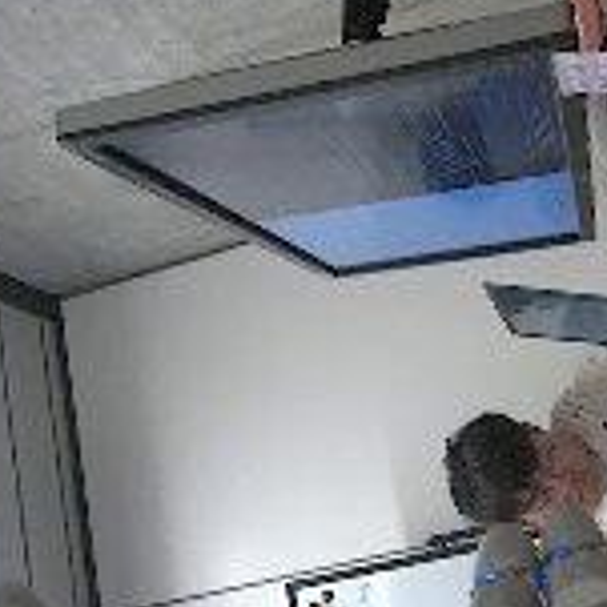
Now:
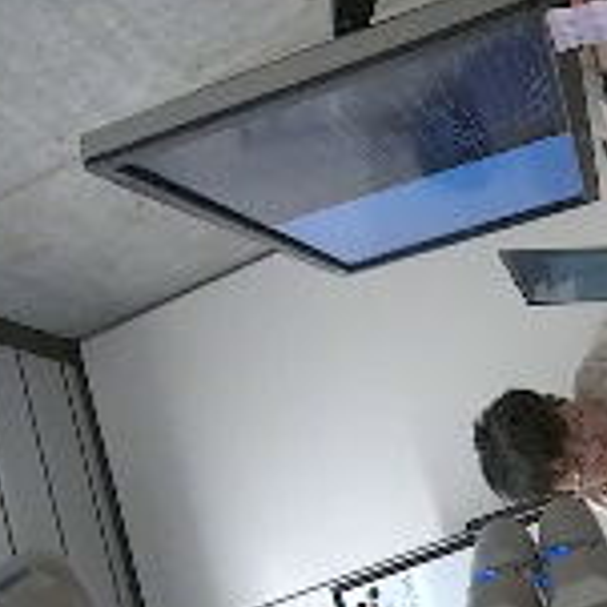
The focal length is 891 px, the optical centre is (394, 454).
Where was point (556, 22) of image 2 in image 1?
[563, 65]
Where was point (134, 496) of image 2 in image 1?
[99, 463]
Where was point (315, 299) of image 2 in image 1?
[301, 294]
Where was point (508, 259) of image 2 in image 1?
[493, 291]
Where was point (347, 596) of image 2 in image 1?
[300, 594]
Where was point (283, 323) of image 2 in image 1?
[268, 313]
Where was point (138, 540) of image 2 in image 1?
[98, 508]
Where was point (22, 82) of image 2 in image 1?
[26, 31]
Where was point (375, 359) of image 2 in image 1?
[358, 359]
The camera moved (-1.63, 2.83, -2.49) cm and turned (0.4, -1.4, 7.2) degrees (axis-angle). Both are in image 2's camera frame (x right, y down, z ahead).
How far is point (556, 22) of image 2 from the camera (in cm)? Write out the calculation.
Match in image 1: (563, 65)
Lens distortion: small, but non-square pixels can throw off triangulation
Depth by eye ≈ 62.0 cm
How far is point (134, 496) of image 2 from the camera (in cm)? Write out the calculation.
Match in image 1: (99, 463)
Lens distortion: small
Without the rotation = (99, 463) rotated by (-0.4, 1.4, -7.2) degrees = (127, 504)
Parallax in y = 504 - 496 = 8 px, too small to triangulate
Depth by eye ≈ 259.2 cm
